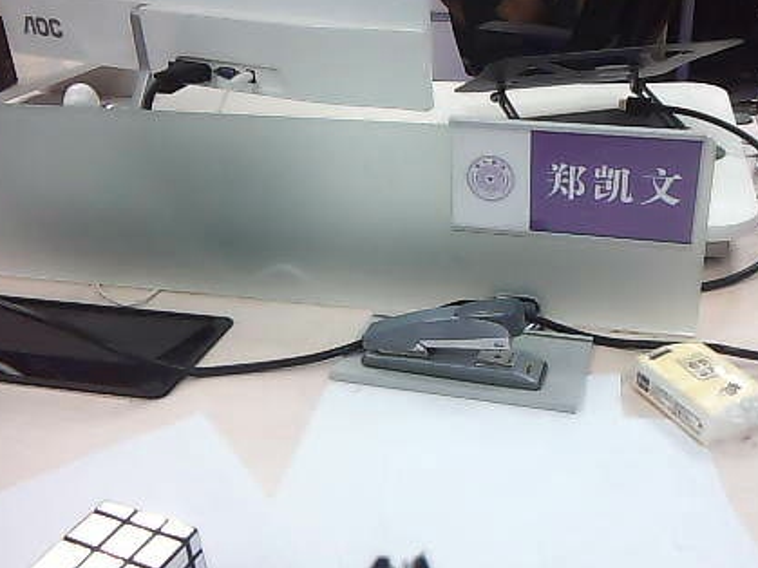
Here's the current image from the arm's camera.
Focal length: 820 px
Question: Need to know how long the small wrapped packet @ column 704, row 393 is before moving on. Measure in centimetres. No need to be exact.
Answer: 8 centimetres.

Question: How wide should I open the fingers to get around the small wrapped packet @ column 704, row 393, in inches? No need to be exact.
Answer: 2 inches.

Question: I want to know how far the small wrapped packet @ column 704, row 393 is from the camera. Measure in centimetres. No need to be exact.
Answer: 53 centimetres.

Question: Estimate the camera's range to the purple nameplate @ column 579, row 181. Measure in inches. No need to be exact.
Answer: 23 inches.

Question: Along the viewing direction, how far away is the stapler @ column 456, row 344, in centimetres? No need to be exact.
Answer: 58 centimetres.

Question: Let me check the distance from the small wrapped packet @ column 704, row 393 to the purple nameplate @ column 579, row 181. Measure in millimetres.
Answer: 171 millimetres.

